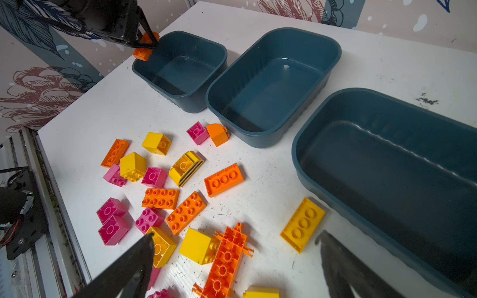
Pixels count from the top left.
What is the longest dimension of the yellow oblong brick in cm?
Roughly 6.3 cm.
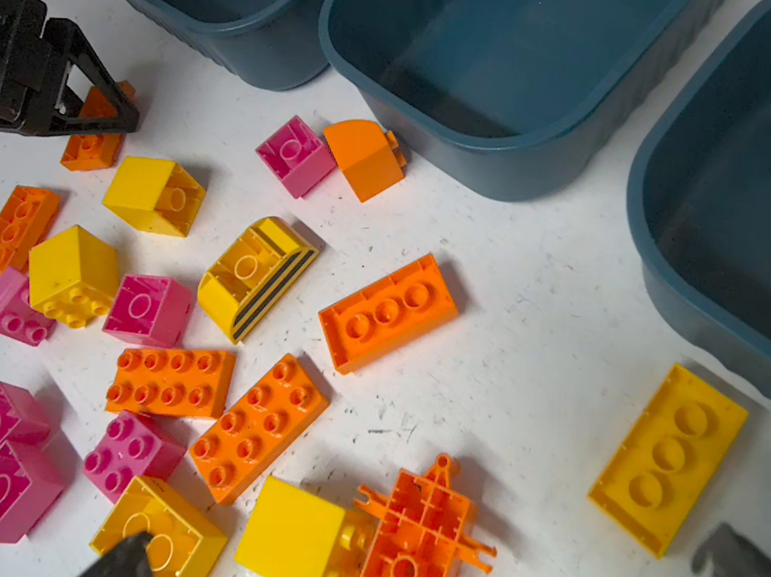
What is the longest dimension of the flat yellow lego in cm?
Roughly 6.3 cm.
